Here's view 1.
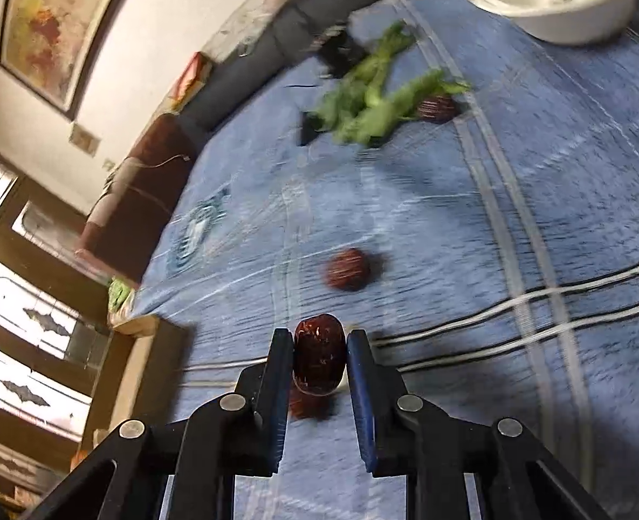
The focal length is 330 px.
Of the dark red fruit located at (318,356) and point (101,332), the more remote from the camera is point (101,332).
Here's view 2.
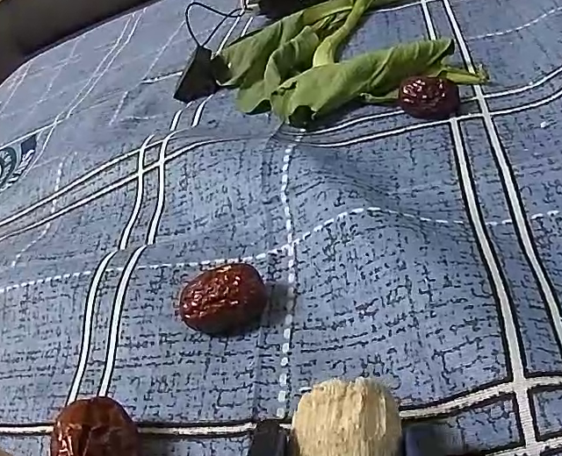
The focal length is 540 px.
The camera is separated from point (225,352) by 0.17 metres.
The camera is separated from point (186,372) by 0.17 metres.
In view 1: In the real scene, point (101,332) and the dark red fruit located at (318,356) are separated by 3.56 metres, point to point.
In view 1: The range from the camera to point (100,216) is 1.35 metres.
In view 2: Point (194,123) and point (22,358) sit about 0.16 metres from each other.
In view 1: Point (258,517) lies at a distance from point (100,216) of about 1.63 metres.
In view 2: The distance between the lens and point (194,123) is 0.31 metres.
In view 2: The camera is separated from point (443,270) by 0.15 metres.
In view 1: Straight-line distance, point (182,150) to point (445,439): 1.91 metres.
